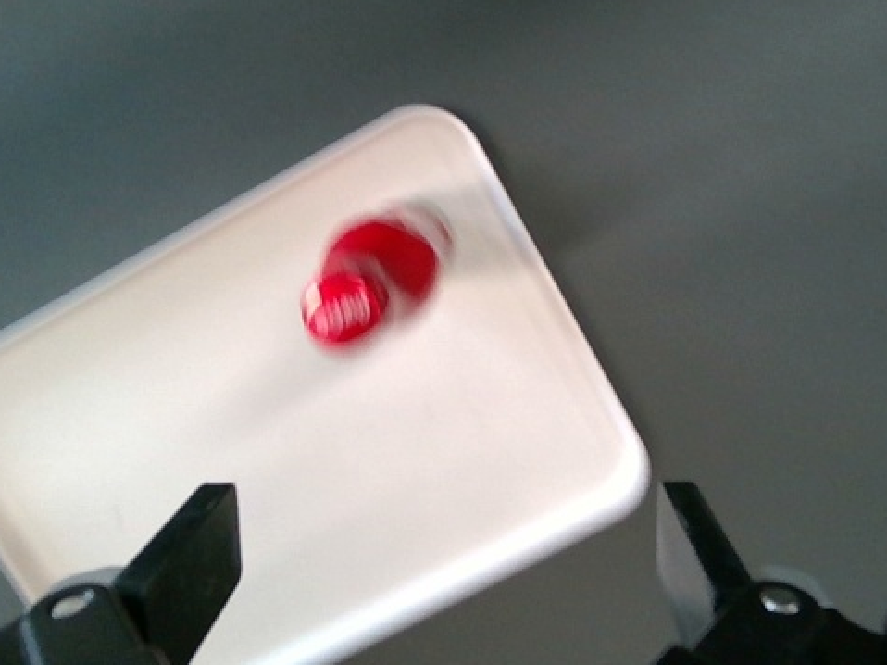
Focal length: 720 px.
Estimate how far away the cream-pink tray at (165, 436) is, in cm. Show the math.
Actual size ≈ 36.5 cm
Opposite edges: (12, 584), (557, 287)
Size in the image = √((557 - 12)² + (584 - 287)²) = 621 px
Depth = focal length × actual size / size in the image = 720 × 36.5 / 621 = 42.3 cm
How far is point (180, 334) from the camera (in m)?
0.403
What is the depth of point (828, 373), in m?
0.406
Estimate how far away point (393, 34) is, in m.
0.388
